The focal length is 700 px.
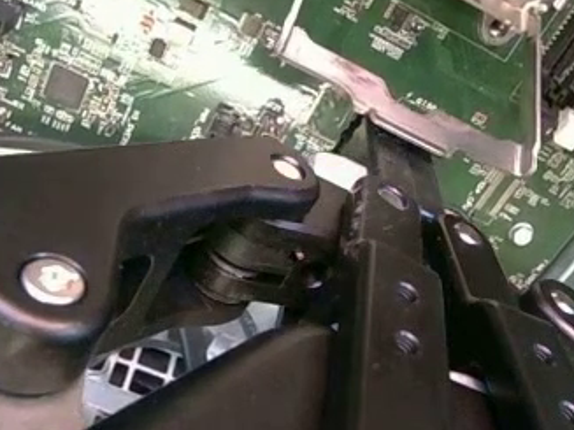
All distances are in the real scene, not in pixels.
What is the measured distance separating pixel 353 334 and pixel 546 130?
14.7 cm

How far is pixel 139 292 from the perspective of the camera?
9.7cm

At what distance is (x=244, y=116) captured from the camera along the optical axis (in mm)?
207

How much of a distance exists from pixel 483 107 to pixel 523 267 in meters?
0.06

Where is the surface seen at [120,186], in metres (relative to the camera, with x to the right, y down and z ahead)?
(-0.021, -0.004, 0.090)

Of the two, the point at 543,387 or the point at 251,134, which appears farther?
the point at 251,134

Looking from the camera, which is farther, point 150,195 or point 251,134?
point 251,134

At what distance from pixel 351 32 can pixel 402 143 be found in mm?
51

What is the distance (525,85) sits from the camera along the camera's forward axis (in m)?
0.20

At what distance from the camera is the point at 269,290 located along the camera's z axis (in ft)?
0.37

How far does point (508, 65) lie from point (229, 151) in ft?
0.38

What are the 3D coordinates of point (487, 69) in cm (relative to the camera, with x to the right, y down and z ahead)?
(5.7, -4.2, 19.5)

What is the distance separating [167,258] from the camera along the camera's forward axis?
0.324 ft

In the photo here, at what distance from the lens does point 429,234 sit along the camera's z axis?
0.423 ft

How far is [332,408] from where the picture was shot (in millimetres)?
73

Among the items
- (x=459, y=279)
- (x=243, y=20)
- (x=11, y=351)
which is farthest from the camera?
(x=243, y=20)

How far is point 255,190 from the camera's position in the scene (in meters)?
0.10

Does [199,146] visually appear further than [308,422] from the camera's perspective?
Yes

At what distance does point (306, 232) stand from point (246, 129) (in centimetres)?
10.1

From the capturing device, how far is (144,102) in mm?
206

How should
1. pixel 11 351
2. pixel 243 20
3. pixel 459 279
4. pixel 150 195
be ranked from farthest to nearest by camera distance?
pixel 243 20 > pixel 459 279 > pixel 150 195 > pixel 11 351

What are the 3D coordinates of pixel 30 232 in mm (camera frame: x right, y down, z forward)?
(-27, 2, 75)
